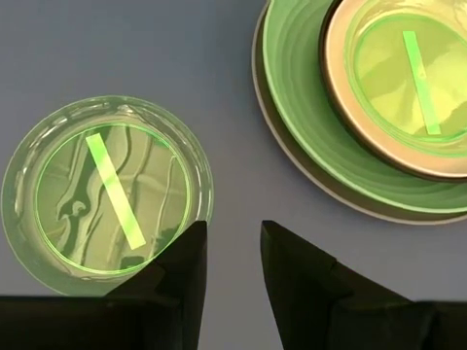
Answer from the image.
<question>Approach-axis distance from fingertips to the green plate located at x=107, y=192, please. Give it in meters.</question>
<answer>0.130</answer>
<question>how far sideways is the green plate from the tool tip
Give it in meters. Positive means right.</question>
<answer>-0.085</answer>
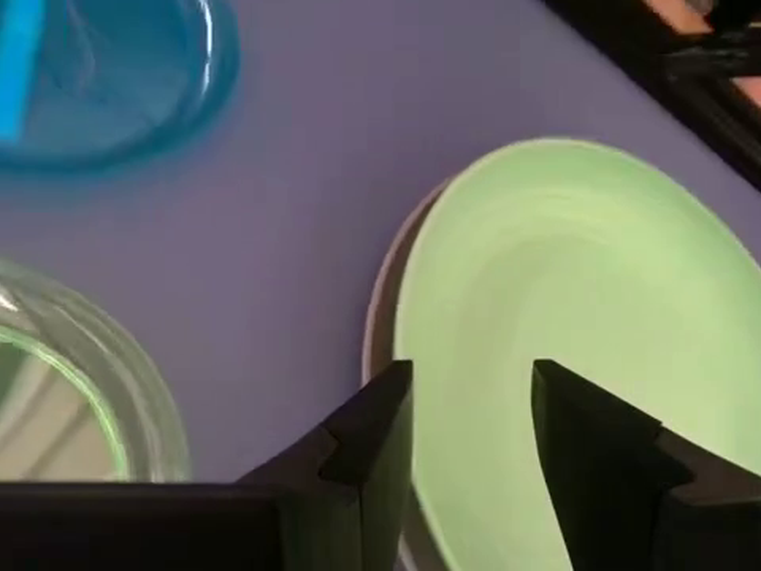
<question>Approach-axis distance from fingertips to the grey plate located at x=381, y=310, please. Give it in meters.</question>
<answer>0.094</answer>
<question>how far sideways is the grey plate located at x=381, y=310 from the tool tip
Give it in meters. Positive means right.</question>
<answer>-0.027</answer>
